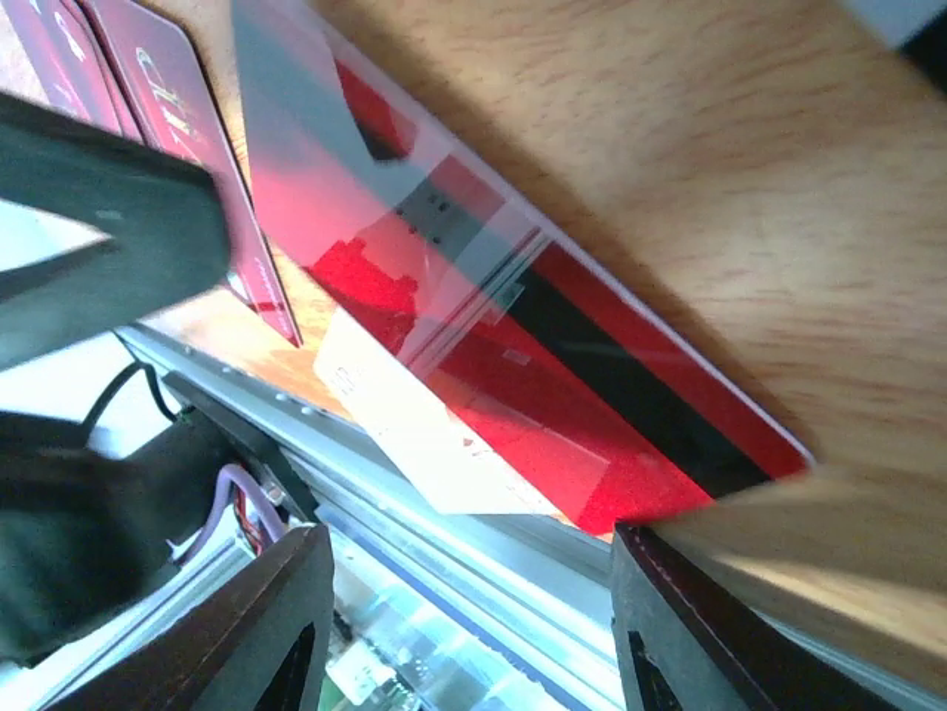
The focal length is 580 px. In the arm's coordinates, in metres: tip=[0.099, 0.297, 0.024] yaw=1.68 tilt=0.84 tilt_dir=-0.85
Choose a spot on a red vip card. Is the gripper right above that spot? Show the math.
Red vip card: at (557, 381)
Going straight down, the gripper lands at: (546, 478)
Error right in the image ≈ -0.002 m
Error up in the image ≈ 0.028 m
Image right, in the arm's axes = (cos(yaw), sin(yaw)) = (cos(1.68), sin(1.68)) = (-0.109, 0.994)
Image up, in the arm's axes = (-sin(yaw), cos(yaw)) = (-0.994, -0.109)
Move = error right * image right + error up * image up = -0.002 * (-0.109, 0.994) + 0.028 * (-0.994, -0.109) = (-0.028, -0.005) m
Goal = tip + move = (0.099, 0.297) + (-0.028, -0.005) = (0.071, 0.292) m
Distance to move = sqrt((-0.028)^2 + (-0.005)^2) = 0.028 m
Lined up (within 0.02 m)? 0.028 >= 0.02, so no
